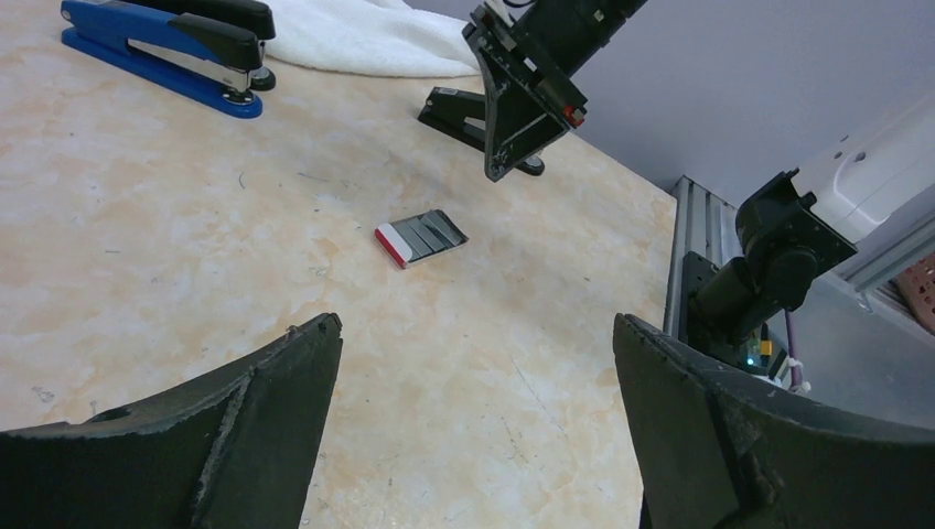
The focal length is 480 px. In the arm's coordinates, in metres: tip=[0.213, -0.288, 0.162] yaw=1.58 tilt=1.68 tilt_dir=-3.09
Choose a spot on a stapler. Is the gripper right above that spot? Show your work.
Stapler: at (196, 54)
Where the gripper would land: (373, 502)
Gap right in the picture ≈ -0.202 m
Gap up in the picture ≈ 0.291 m
Picture right, in the arm's axes = (cos(yaw), sin(yaw)) = (cos(1.58), sin(1.58)) = (-0.009, 1.000)
Picture up, in the arm's axes = (-sin(yaw), cos(yaw)) = (-1.000, -0.009)
Move = gap right × picture right + gap up × picture up = -0.202 × (-0.009, 1.000) + 0.291 × (-1.000, -0.009) = (-0.289, -0.205) m
Goal = tip + move = (0.213, -0.288) + (-0.289, -0.205) = (-0.076, -0.493) m
Distance to move = √((-0.289)² + (-0.205)²) = 0.354 m
Lined up (within 0.02 m)? 0.354 ≥ 0.02, so no
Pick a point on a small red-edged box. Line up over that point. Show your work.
Small red-edged box: at (417, 237)
Where the gripper would land: (373, 502)
Gap right in the picture ≈ 0.001 m
Gap up in the picture ≈ 0.198 m
Picture right, in the arm's axes = (cos(yaw), sin(yaw)) = (cos(1.58), sin(1.58)) = (-0.009, 1.000)
Picture up, in the arm's axes = (-sin(yaw), cos(yaw)) = (-1.000, -0.009)
Move = gap right × picture right + gap up × picture up = 0.001 × (-0.009, 1.000) + 0.198 × (-1.000, -0.009) = (-0.198, -0.001) m
Goal = tip + move = (0.213, -0.288) + (-0.198, -0.001) = (0.015, -0.289) m
Distance to move = √((-0.198)² + (-0.001)²) = 0.198 m
Lined up already (within 0.02 m)? 0.198 ≥ 0.02, so no
